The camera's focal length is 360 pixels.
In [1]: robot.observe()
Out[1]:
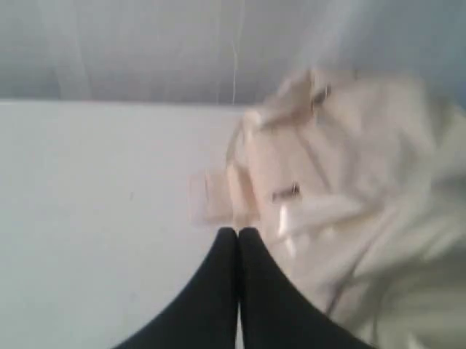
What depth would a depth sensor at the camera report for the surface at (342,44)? 65.8 cm
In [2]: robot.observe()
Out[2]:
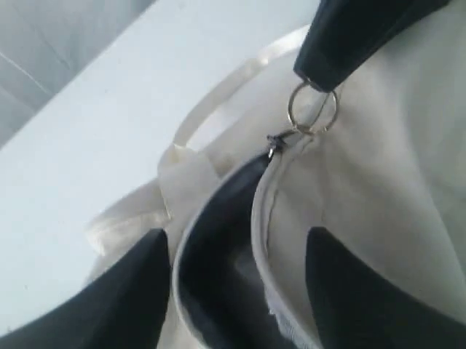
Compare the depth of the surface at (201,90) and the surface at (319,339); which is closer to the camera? The surface at (319,339)
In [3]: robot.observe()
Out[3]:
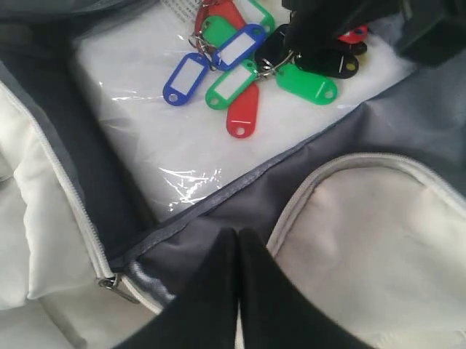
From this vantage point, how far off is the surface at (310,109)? 25.9 cm
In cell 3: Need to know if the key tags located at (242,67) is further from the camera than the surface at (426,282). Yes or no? Yes
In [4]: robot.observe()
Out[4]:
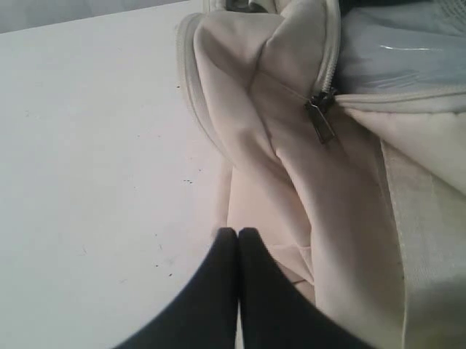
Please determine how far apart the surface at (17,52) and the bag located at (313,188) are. 58.0 cm
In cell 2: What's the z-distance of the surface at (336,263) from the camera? 9.1 cm
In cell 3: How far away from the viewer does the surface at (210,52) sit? 27.6 cm
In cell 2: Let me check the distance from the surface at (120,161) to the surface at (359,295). 35.5 cm
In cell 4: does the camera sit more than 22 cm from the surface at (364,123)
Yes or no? No
